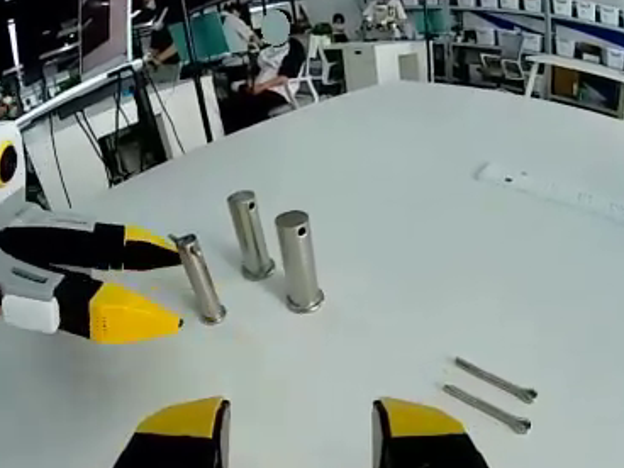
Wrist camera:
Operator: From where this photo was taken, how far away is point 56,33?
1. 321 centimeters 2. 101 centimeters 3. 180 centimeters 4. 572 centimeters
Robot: 1. 321 centimeters
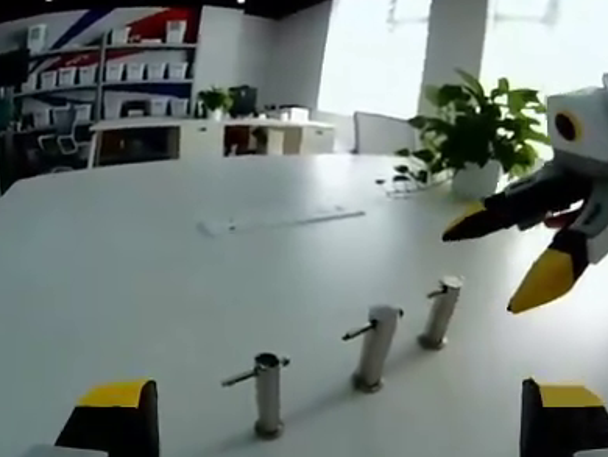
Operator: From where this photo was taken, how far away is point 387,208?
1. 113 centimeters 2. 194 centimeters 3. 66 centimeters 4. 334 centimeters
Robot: 3. 66 centimeters
